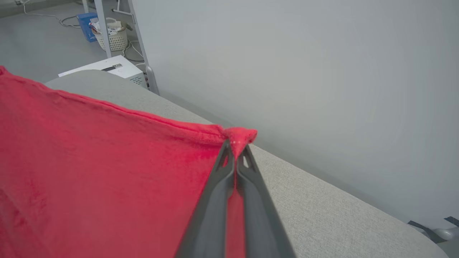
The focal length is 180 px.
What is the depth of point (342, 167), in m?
0.49
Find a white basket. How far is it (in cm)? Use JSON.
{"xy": [118, 39], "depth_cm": 131.9}
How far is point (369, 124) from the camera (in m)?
0.39
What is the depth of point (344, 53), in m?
0.34
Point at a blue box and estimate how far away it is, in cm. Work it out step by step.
Pixel: (85, 17)
Edge pixels: (86, 13), (92, 41)
Span in the image = sqrt((92 - 86)**2 + (41 - 13)**2) = 29 px
Actual span ~ 21.6 cm
Distance = focal length * actual span / span in the image = 180 * 21.6 / 29 = 134.1 cm
